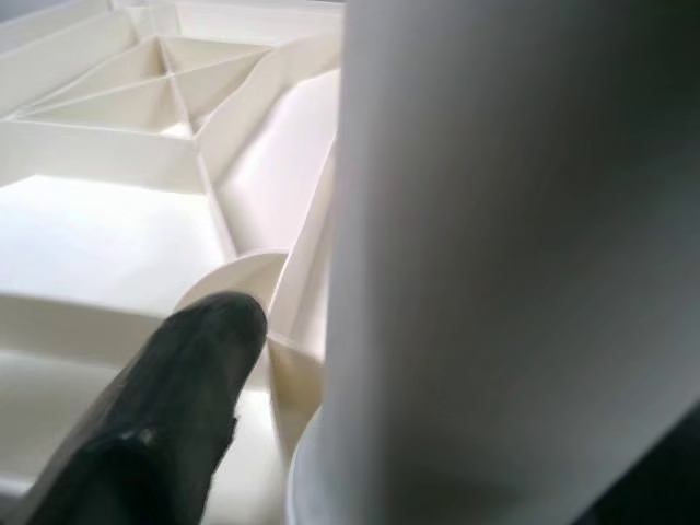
Point <561, 85>: more than 2.8 cm from the lens or not? Yep.
Point <373, 286> closer than point <137, 28>? Yep.
I'd like to know the distance between point <648, 37> and point <561, 85>. Round it. Use a full sentence. Taking depth into account, point <648, 37> and point <561, 85> are 1 cm apart.
which of point <240, 319> and point <621, 259> does the camera see from farther away
Use a full sentence. Between point <240, 319> and point <621, 259>, the object deeper in the scene is point <240, 319>.
Calculate the distance from point <621, 259> to point <137, 28>. Round it. Use a full sentence. Point <621, 259> and point <137, 28> are 41 cm apart.
